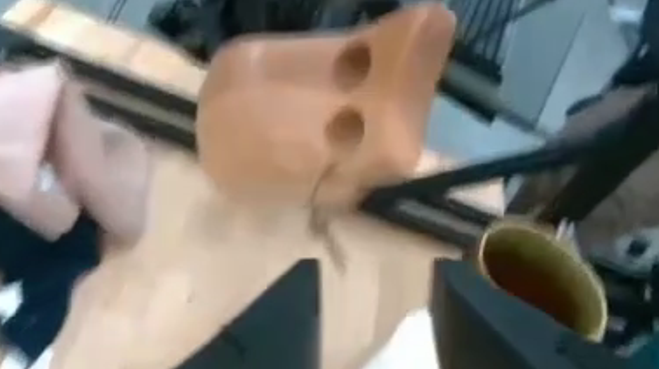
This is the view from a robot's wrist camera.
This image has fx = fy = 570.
From the viewpoint of this photo, the tan handled cup is 16.7 in away.
Centering the tool tip on the tan handled cup calls for a sideways translation of 5.6 in right.
